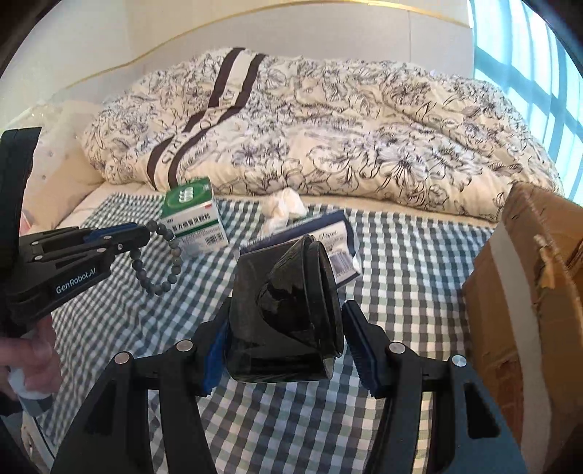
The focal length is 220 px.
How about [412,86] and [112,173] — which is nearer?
[412,86]

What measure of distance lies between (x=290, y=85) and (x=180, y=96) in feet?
1.221

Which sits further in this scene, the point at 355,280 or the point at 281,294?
the point at 355,280

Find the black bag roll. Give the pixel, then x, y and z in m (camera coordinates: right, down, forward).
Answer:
(284, 314), at (-0.003, 0.029, 0.091)

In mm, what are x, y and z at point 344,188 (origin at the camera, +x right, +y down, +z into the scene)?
(83, -89, 340)

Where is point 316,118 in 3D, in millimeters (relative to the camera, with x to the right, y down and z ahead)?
(63, -310, 486)

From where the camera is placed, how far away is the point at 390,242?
0.909 ft

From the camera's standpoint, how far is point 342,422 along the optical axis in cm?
14.3

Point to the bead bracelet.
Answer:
(160, 255)

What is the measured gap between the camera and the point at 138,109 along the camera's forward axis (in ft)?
1.826

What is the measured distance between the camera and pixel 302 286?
0.093 m

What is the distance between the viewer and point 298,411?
6.15 inches

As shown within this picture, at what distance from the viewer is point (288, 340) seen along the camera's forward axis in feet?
0.282

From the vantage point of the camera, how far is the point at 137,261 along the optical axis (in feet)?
0.566

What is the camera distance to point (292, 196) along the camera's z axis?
31.1cm

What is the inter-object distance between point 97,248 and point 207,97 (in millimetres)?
661

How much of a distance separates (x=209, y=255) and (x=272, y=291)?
230 millimetres

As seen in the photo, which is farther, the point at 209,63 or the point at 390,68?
the point at 209,63

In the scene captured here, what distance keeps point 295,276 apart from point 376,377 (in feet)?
0.176
